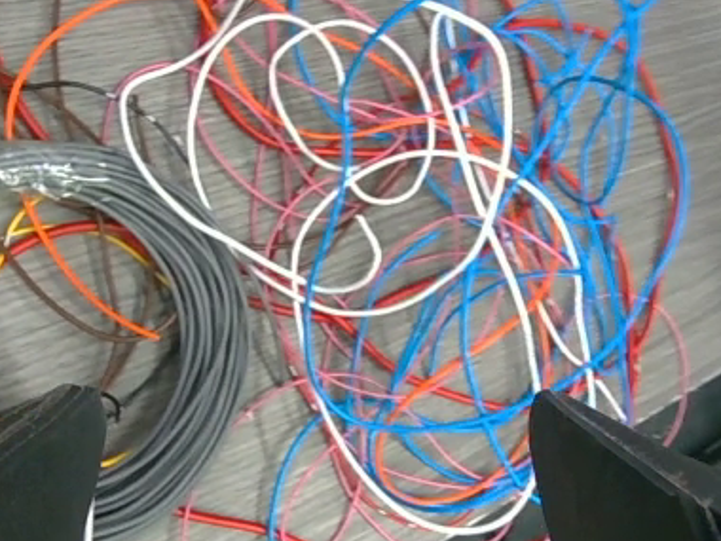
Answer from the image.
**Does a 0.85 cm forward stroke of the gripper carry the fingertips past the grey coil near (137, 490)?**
no

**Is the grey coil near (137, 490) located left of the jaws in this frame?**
yes

